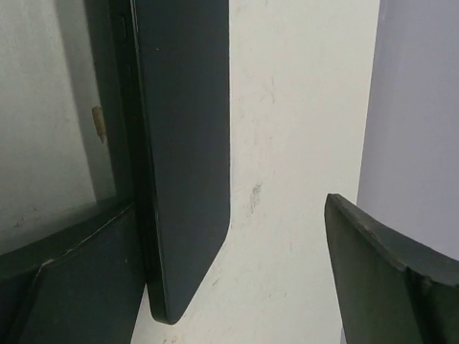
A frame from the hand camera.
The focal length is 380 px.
<question>Estimate the left/right move needed to align the gripper with the dark phone at (x=182, y=113). Measure in cm.</question>
<answer>The off-center distance of the dark phone at (x=182, y=113) from the gripper centerline is 1.9 centimetres left.</answer>
<question>In the approach direction, what's the distance between the fingertips and the dark phone at (x=182, y=113)? Measure in cm.</question>
<answer>Along the tool axis, the dark phone at (x=182, y=113) sits beyond the tool tip by 1.1 centimetres.</answer>
